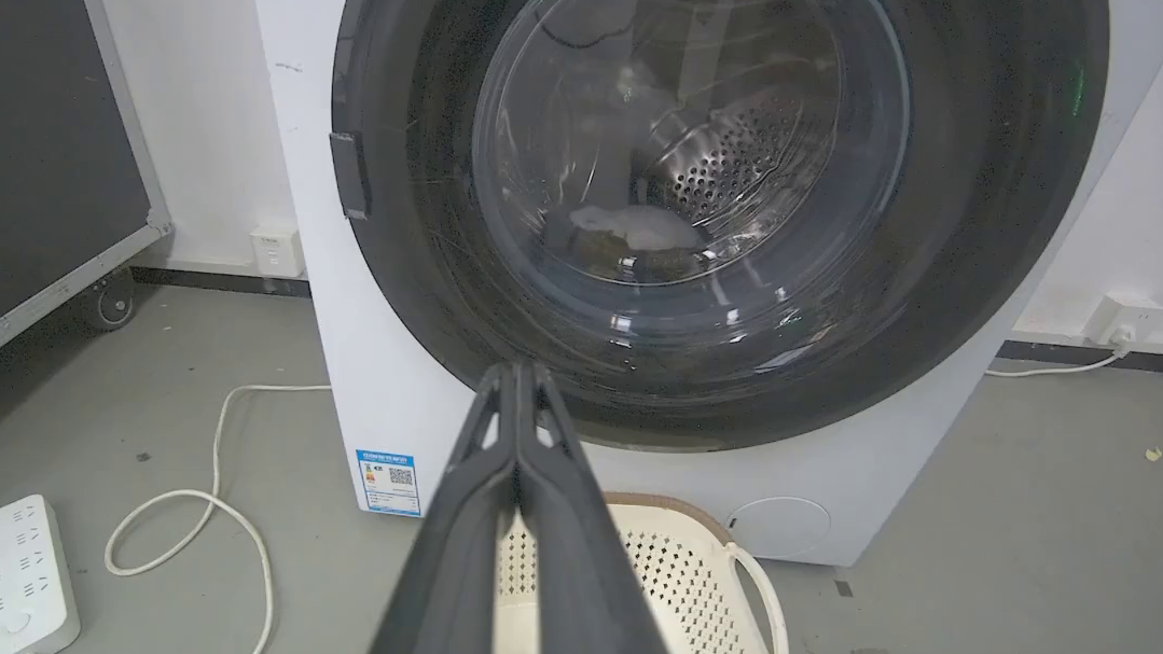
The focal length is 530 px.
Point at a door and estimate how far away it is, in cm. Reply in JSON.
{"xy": [421, 295], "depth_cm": 43.9}
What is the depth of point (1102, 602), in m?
0.607
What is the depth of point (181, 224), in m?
1.117
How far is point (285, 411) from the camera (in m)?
0.872
